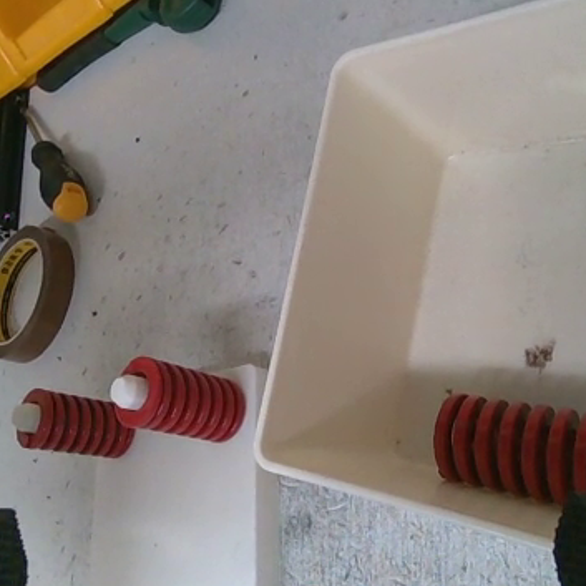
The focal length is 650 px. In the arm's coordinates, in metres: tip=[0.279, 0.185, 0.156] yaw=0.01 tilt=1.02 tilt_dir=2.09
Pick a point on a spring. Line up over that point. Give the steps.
Spring: at (543, 452)
Going straight down, the gripper lands at: (489, 545)
Error right in the image ≈ 0.001 m
Error up in the image ≈ 0.027 m
Image right, in the arm's axes = (cos(yaw), sin(yaw)) = (cos(0.01), sin(0.01)) = (1.000, 0.010)
Image up, in the arm's axes = (-sin(yaw), cos(yaw)) = (-0.010, 1.000)
Move = error right × image right + error up × image up = 0.001 × (1.000, 0.010) + 0.027 × (-0.010, 1.000) = (0.001, 0.027) m
New position = tip + move = (0.279, 0.185) + (0.001, 0.027) = (0.280, 0.212) m
Distance to move = √(0.001² + 0.027²) = 0.027 m
Lined up before moving (within 0.02 m)? 0.027 ≥ 0.02, so no
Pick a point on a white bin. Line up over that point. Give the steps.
White bin: at (502, 186)
Going straight down, the gripper lands at: (489, 545)
Error right in the image ≈ -0.007 m (measured parallel to the ground, though from here the point appears right of the landing spot)
Error up in the image ≈ 0.131 m
Image right, in the arm's axes = (cos(yaw), sin(yaw)) = (cos(0.01), sin(0.01)) = (1.000, 0.010)
Image up, in the arm's axes = (-sin(yaw), cos(yaw)) = (-0.010, 1.000)
Move = error right × image right + error up × image up = -0.007 × (1.000, 0.010) + 0.131 × (-0.010, 1.000) = (-0.008, 0.131) m
New position = tip + move = (0.279, 0.185) + (-0.008, 0.131) = (0.271, 0.316) m
Distance to move = √((-0.008)² + 0.131²) = 0.131 m
Lined up before moving (within 0.02 m)? 0.131 ≥ 0.02, so no
